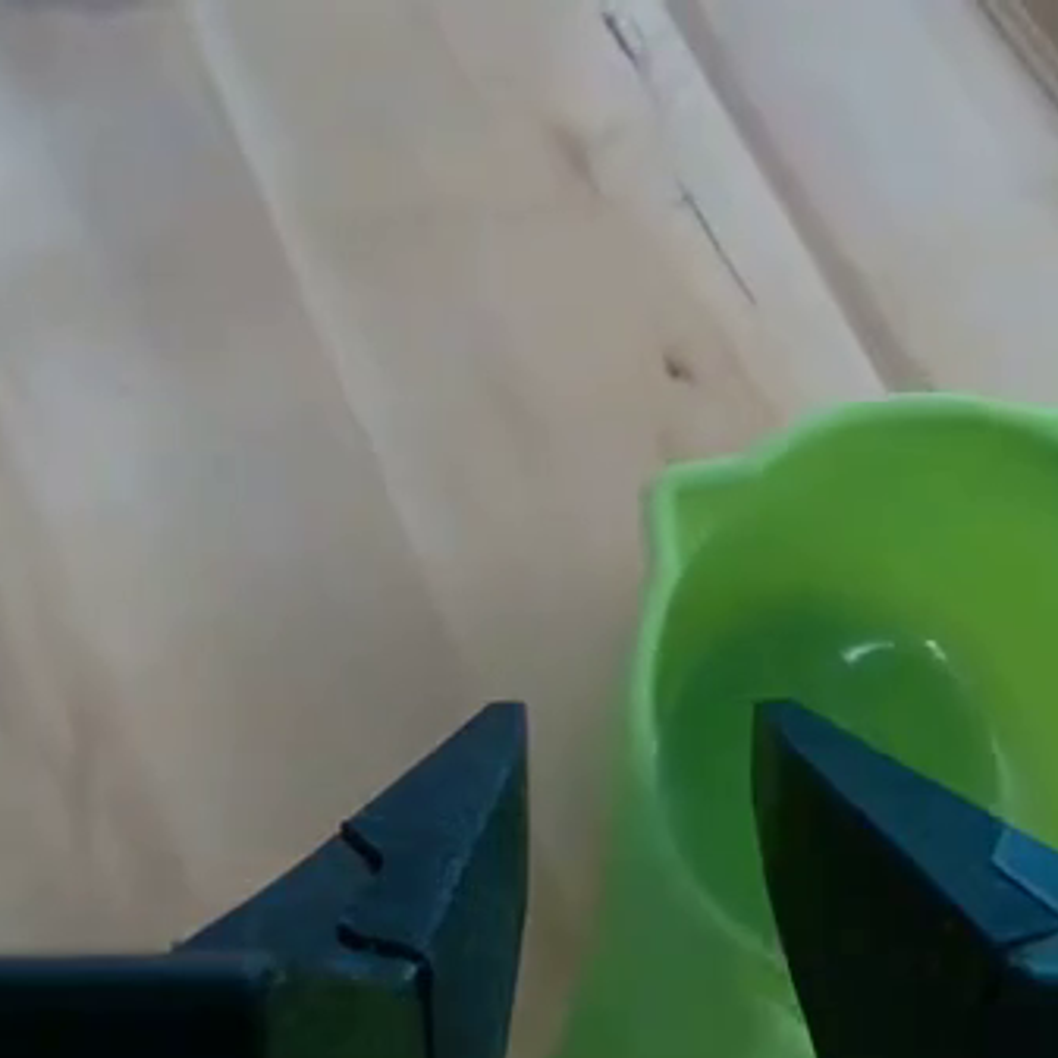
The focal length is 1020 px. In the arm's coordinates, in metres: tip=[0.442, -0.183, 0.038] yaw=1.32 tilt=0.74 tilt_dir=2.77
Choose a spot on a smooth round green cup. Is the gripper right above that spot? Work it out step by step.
Smooth round green cup: at (946, 569)
Spot straight below the gripper: (598, 802)
Gap right in the image: about 0.044 m
Gap up in the image: about 0.028 m
Image right, in the arm's axes = (cos(yaw), sin(yaw)) = (cos(1.32), sin(1.32)) = (0.248, 0.969)
Image up, in the arm's axes = (-sin(yaw), cos(yaw)) = (-0.969, 0.248)
Move = gap right * image right + gap up * image up = 0.044 * (0.248, 0.969) + 0.028 * (-0.969, 0.248) = (-0.016, 0.050) m
Target = tip + move = (0.442, -0.183) + (-0.016, 0.050) = (0.426, -0.133) m
Distance to move = sqrt((-0.016)^2 + 0.050^2) = 0.052 m
Lined up (within 0.02 m)? 0.052 >= 0.02, so no
